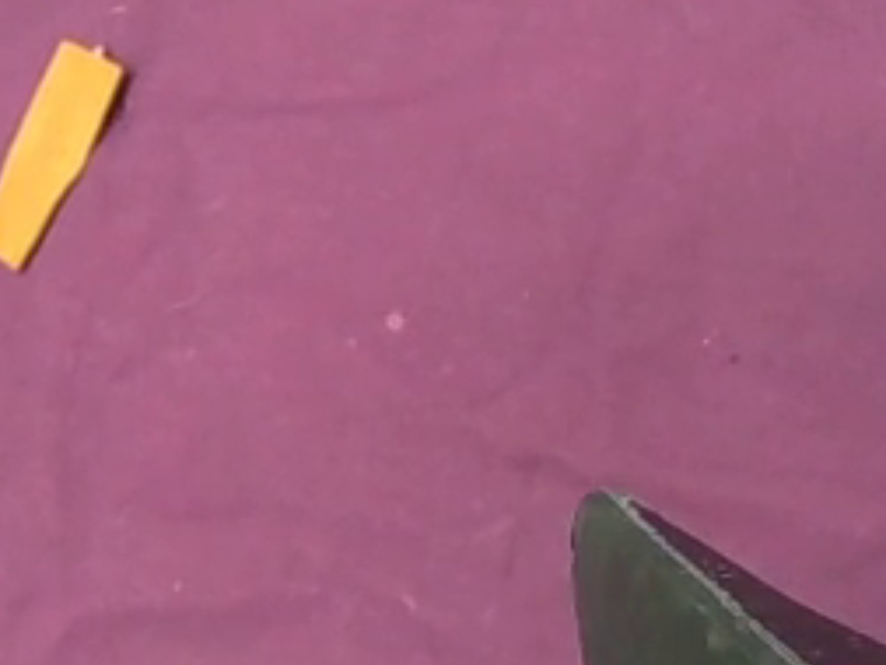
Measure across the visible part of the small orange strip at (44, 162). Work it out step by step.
Actual span ≈ 5.8 cm
Edge pixels: (0, 258), (98, 49)
Span in pixels = √((98 − 0)² + (258 − 49)²) = 231 px
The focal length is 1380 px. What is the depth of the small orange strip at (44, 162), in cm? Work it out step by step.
Distance = focal length × actual span ÷ span in pixels = 1380 × 5.8 ÷ 231 = 34.6 cm
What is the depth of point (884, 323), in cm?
23.5
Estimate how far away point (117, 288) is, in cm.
32.9
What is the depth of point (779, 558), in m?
0.24
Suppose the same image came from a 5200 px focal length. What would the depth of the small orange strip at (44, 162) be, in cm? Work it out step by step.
Distance = focal length × actual span ÷ span in pixels = 5200 × 5.8 ÷ 231 = 130.6 cm
